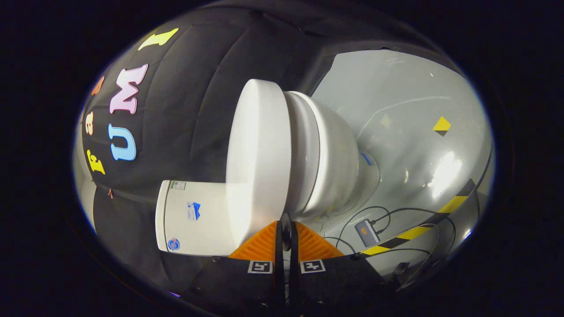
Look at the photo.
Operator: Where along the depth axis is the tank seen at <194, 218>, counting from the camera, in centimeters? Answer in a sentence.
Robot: The z-distance from the camera to the tank seen at <194, 218> is 38.5 cm.
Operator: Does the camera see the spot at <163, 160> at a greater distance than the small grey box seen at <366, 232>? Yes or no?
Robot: yes
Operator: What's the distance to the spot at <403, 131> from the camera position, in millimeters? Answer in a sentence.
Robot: Looking through the camera, the spot at <403, 131> is about 326 mm away.
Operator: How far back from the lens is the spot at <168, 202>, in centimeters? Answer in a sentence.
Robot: Along the camera's viewing axis, the spot at <168, 202> is 37.9 cm out.
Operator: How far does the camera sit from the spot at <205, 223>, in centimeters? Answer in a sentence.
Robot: The camera is separated from the spot at <205, 223> by 39.1 cm.
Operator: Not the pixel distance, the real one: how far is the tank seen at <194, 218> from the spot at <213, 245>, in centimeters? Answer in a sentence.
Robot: The spot at <213, 245> lies at a distance from the tank seen at <194, 218> of about 12.3 cm.
